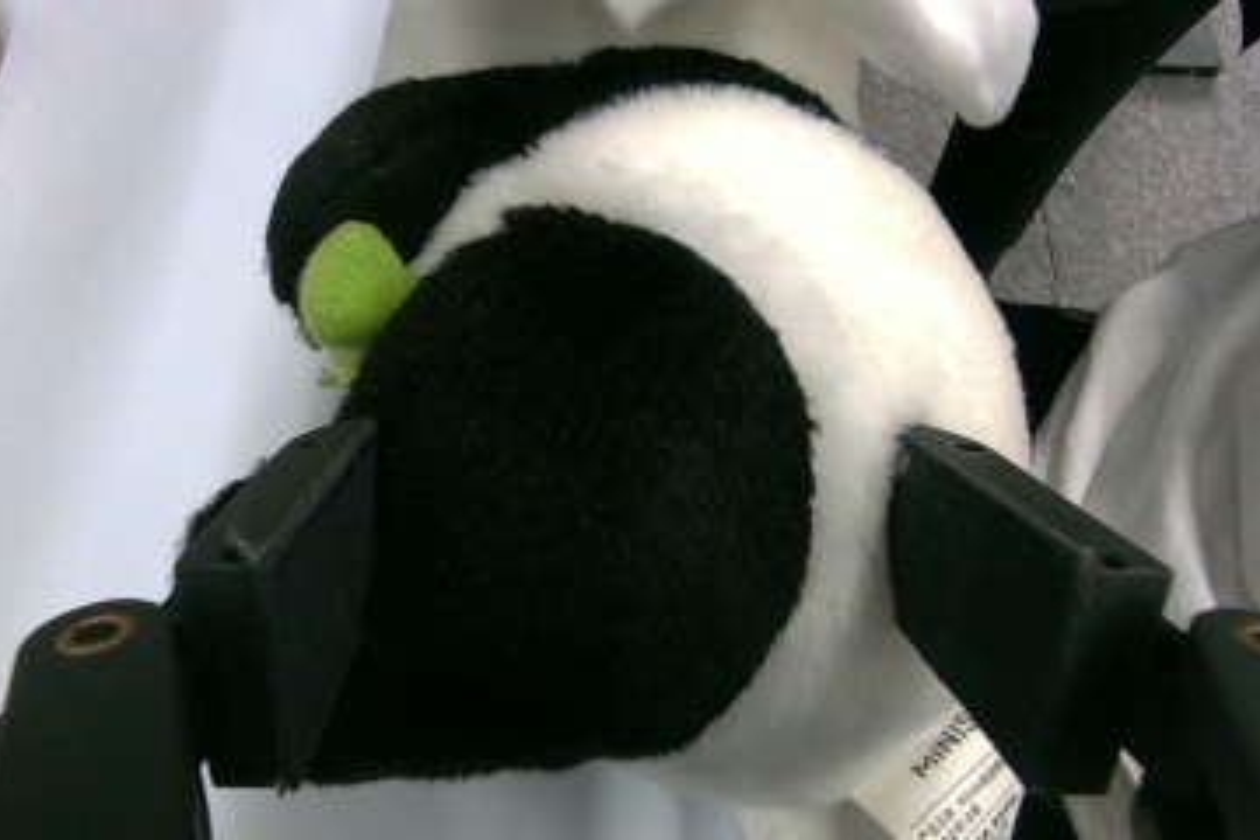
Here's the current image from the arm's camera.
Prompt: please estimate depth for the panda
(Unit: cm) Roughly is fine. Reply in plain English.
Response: The panda has a depth from the camera of 9 cm.

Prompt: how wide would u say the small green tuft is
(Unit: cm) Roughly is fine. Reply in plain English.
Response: Side to side, the width of the small green tuft is about 1 cm.

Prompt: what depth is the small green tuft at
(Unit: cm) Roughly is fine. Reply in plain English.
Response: Along the camera's viewing axis, the small green tuft is 9 cm out.

